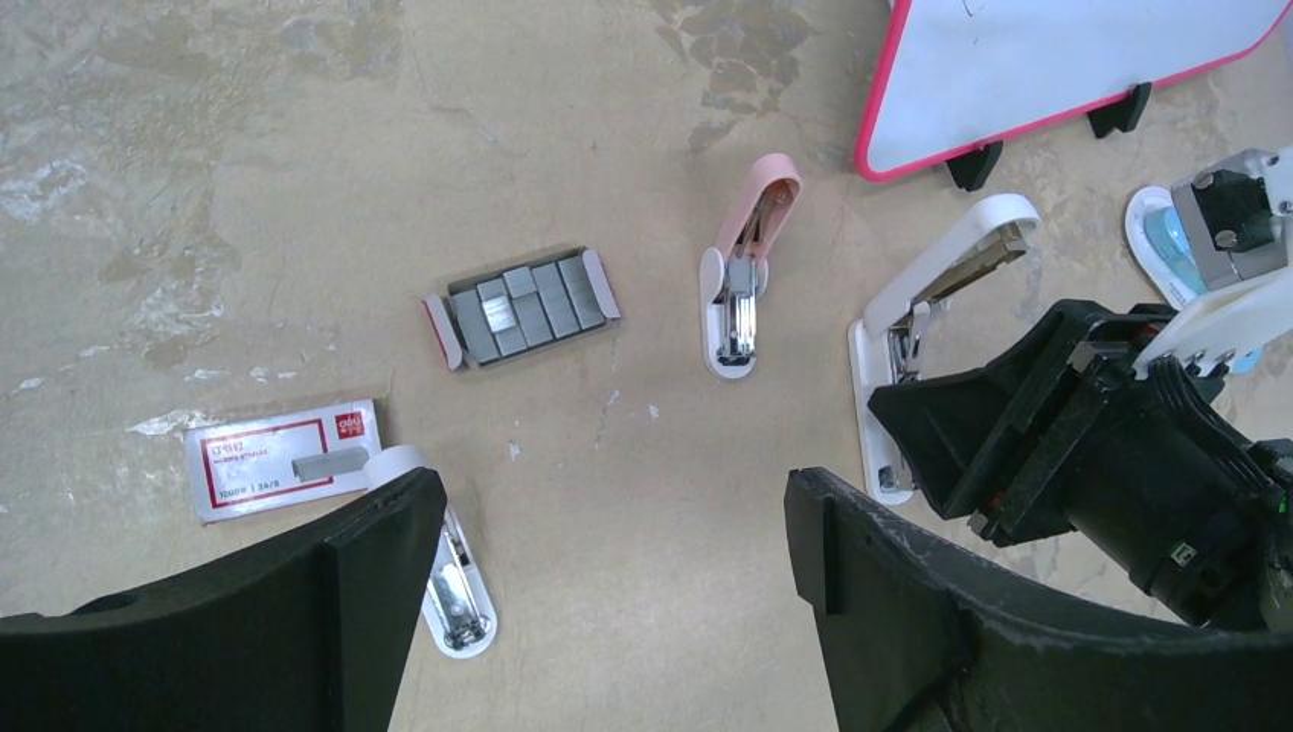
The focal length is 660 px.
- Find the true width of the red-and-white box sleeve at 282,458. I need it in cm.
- approx. 3.5 centimetres
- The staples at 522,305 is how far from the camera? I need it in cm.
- approx. 30.4 centimetres
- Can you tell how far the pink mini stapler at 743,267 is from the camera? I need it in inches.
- approx. 13.0 inches
